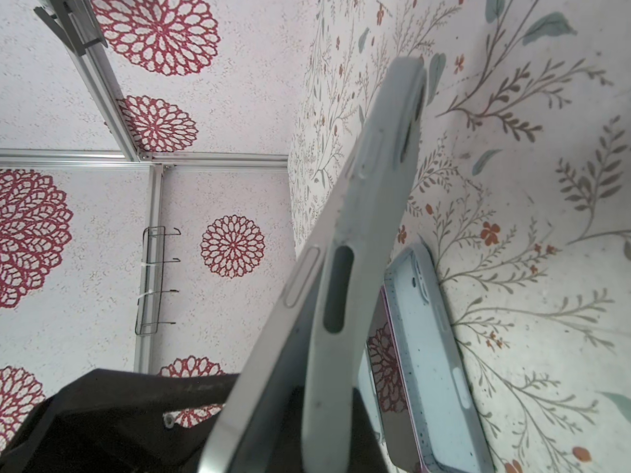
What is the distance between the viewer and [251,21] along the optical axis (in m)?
0.599

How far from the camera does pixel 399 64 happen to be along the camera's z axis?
0.116 meters

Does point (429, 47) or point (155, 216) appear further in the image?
point (155, 216)

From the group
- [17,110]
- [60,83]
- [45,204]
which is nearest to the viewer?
[60,83]

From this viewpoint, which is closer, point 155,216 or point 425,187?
point 425,187

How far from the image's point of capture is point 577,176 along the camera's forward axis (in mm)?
131

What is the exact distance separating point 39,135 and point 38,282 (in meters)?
0.335

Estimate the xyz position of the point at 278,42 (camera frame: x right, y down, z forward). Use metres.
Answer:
(-0.074, -0.369, 0.641)

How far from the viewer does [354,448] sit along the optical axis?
7.0cm

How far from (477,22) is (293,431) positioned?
0.216 m

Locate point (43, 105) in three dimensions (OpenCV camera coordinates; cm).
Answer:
(-60.0, -27.3, 72.6)

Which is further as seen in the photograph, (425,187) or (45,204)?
(45,204)

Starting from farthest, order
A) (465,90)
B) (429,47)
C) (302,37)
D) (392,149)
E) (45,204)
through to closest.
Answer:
(45,204) > (302,37) > (429,47) > (465,90) > (392,149)

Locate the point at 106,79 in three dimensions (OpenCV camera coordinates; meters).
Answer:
(-0.429, -0.305, 0.670)

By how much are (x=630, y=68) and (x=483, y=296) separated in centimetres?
12.1

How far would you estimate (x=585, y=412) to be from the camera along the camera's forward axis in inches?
5.30

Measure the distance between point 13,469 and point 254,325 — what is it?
735 mm

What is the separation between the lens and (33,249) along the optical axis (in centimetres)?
80.3

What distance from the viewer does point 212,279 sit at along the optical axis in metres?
0.865

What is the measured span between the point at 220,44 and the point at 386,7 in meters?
0.456

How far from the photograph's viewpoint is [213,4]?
56.4 cm

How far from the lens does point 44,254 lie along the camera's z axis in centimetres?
80.4
